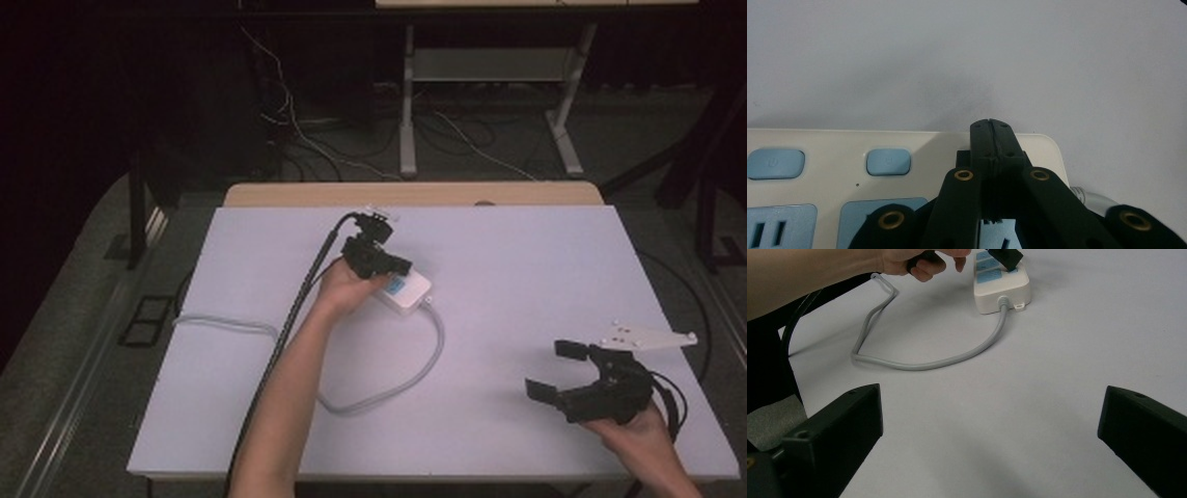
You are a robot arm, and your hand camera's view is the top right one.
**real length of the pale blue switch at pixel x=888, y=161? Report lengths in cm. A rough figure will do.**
~2 centimeters.

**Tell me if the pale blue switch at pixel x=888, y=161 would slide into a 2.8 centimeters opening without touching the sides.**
Yes.

